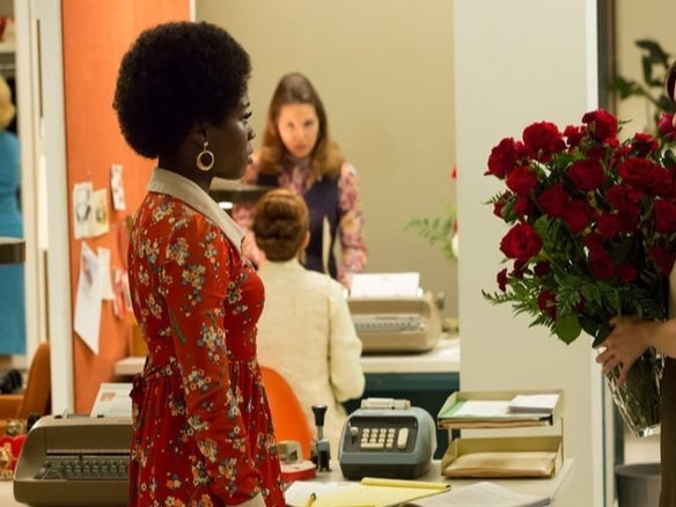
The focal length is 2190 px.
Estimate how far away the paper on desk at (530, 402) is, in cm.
522.4
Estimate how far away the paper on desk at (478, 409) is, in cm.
527.8
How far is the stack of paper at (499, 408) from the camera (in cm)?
509.1
